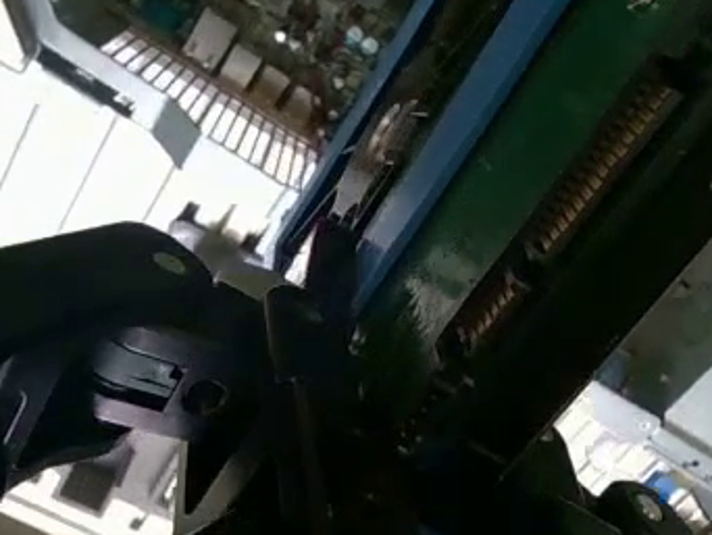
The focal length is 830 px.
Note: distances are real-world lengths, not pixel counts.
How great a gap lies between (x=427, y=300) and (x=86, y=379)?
4.8 centimetres

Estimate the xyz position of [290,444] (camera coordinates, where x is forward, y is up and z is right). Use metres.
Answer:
(0.090, -0.020, -0.007)

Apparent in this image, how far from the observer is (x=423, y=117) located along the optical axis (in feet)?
0.514

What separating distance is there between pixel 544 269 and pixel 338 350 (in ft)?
0.099

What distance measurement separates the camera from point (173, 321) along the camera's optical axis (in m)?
0.105

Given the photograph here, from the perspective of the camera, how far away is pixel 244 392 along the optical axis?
0.362ft

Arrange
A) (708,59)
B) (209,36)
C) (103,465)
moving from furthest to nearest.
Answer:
(103,465) > (209,36) > (708,59)

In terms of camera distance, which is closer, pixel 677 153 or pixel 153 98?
pixel 677 153

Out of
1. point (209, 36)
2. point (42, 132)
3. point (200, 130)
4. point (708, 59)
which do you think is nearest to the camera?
point (708, 59)

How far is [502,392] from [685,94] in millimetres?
42

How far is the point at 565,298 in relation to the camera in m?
0.102

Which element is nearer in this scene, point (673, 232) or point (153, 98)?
point (673, 232)

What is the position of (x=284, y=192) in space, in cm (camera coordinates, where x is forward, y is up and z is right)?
(30.7, 2.7, -2.6)

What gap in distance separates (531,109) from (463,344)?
0.112 ft

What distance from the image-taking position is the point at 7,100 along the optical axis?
0.460m

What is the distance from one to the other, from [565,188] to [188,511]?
6.3cm

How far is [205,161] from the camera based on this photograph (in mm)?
300

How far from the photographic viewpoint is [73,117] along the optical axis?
1.519 ft

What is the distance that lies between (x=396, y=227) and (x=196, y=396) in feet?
0.146

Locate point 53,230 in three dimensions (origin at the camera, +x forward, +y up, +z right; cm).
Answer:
(49.4, 2.2, -18.0)

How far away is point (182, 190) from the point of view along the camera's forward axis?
48.2cm

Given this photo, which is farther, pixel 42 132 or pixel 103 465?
pixel 103 465

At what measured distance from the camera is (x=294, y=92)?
428 mm
